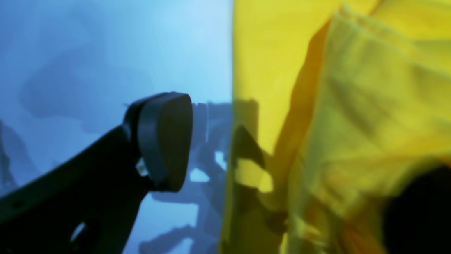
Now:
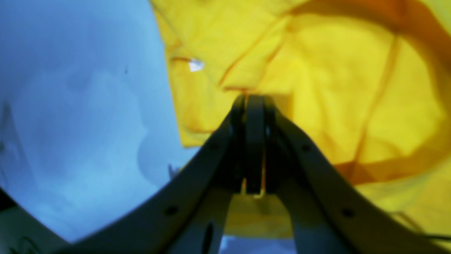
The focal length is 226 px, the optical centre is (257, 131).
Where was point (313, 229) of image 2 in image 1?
on the gripper
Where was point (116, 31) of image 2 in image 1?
[109, 64]
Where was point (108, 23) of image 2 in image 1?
[99, 54]
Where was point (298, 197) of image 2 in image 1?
on the gripper
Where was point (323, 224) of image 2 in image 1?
on the gripper
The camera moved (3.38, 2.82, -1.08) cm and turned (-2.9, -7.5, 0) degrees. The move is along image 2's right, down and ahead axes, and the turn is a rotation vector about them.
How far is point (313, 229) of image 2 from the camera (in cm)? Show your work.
Match in image 1: it moves with the camera, so can't triangulate
Estimated depth ≈ 6.6 cm
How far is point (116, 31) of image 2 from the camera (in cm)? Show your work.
Match in image 1: (109, 64)
Lens distortion: small
Without the rotation = (109, 64) rotated by (2.9, 7.5, 0) degrees = (146, 57)
Disparity in x = 146 - 116 = 30 px
Pixels from centre = 146 - 257 = -111 px
Depth = (focal length × move right - pixels from centre × move ahead) / disparity = (226 × 3.38 - (-111) × (-1.08)) / 30 = (763.88 - 119.88) / 30 = 644 / 30 = 21.5 cm
